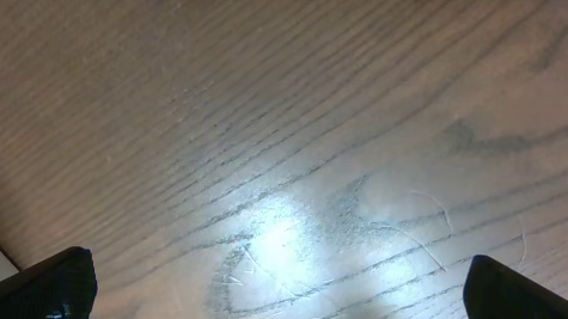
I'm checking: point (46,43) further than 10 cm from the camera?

yes

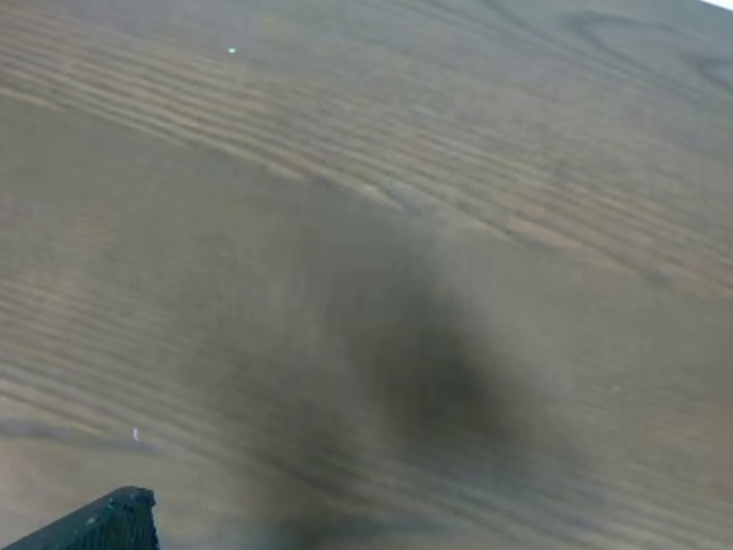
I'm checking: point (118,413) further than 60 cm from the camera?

no

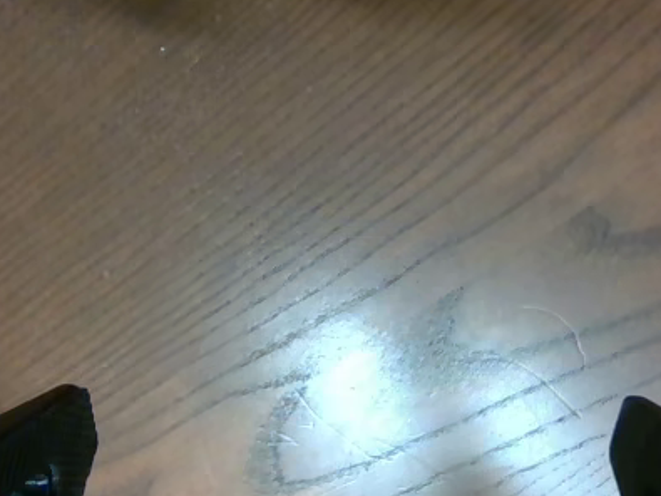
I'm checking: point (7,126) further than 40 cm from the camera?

no

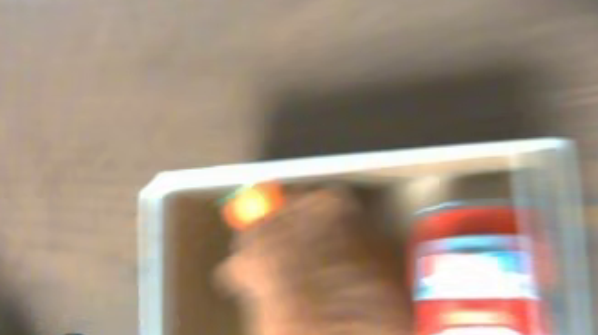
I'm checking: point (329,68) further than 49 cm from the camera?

no

